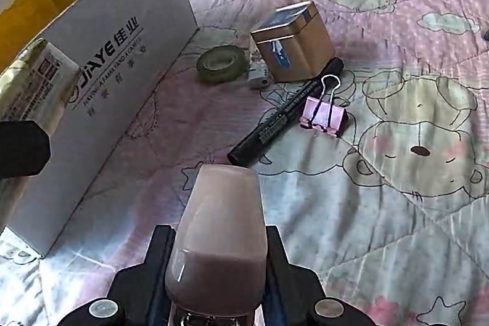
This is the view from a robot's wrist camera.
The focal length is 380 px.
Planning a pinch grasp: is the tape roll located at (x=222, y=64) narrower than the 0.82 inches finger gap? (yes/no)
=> No.
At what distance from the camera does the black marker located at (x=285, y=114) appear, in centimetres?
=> About 27.9 centimetres.
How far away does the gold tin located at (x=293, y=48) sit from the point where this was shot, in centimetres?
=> About 28.6 centimetres.
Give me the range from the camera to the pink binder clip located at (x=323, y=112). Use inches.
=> About 10.6 inches.
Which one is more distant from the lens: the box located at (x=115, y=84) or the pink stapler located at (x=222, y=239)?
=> The box.
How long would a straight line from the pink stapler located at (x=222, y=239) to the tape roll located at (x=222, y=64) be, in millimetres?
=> About 275 millimetres.
